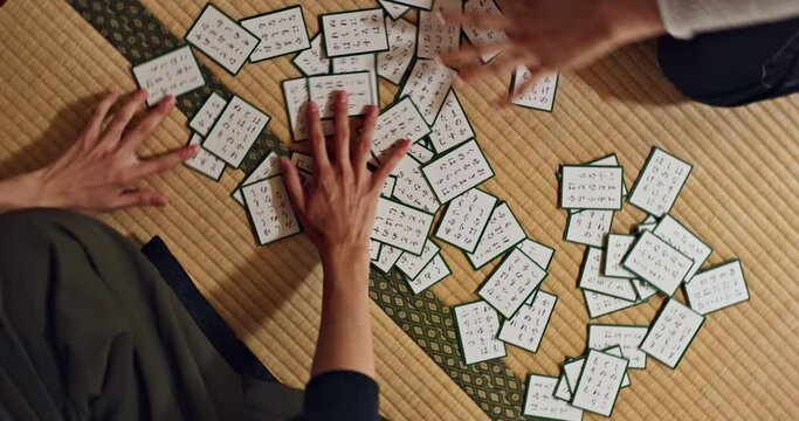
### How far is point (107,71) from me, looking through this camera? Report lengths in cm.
118.6 centimetres

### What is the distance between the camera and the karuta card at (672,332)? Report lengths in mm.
1268 millimetres

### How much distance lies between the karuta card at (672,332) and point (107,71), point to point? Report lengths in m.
0.722 metres

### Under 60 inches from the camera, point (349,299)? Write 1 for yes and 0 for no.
1

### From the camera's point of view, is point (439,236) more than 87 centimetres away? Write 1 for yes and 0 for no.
1

